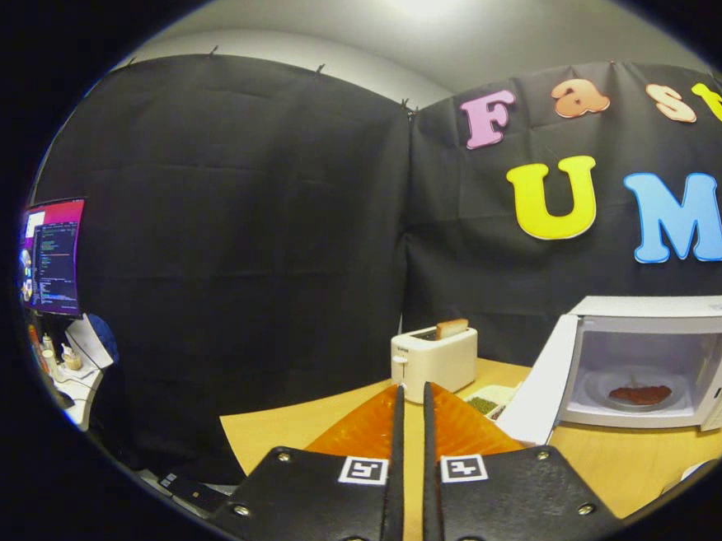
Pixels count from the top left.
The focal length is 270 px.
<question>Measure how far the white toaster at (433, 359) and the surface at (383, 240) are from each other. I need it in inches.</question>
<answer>Roughly 24.8 inches.</answer>
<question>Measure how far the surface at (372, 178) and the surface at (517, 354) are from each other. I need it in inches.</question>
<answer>Roughly 35.4 inches.</answer>
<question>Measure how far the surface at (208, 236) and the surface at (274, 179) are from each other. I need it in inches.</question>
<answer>Roughly 11.8 inches.</answer>
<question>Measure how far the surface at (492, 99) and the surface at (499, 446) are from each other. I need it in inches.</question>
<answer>Roughly 51.1 inches.</answer>
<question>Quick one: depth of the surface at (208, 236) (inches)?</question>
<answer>Roughly 28.4 inches.</answer>
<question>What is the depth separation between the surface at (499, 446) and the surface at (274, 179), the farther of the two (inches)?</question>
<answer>Roughly 29.9 inches.</answer>
